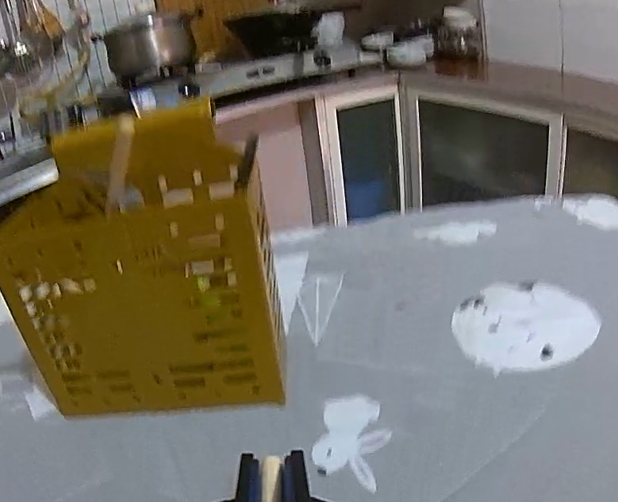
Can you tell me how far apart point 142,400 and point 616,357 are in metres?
0.306

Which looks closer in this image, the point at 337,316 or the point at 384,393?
the point at 384,393

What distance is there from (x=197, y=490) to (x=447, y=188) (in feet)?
4.619

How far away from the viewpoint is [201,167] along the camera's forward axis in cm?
28.8

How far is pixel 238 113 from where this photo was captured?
1151mm

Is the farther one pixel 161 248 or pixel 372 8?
pixel 372 8

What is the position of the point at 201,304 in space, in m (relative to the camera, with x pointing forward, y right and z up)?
(0.245, -0.055, -0.027)

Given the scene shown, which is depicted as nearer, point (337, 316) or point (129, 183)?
point (129, 183)

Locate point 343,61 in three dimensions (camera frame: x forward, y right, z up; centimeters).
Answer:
(138.1, 11.0, 56.8)

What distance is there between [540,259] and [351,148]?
1.091 meters

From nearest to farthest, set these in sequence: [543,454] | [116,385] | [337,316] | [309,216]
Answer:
1. [543,454]
2. [116,385]
3. [337,316]
4. [309,216]

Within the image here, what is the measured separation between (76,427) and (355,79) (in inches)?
50.40

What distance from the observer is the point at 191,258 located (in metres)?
0.234

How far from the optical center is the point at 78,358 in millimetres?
258

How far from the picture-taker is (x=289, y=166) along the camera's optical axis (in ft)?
4.512

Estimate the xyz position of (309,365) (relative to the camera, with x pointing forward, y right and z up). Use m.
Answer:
(0.301, 0.001, -0.071)

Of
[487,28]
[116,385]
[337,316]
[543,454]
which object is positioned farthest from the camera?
[487,28]

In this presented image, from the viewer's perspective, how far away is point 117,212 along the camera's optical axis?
8.93 inches

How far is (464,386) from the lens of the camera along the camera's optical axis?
268 mm

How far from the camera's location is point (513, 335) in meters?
0.303

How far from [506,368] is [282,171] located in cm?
114.5

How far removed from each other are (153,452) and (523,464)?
201mm

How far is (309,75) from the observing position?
1328 mm
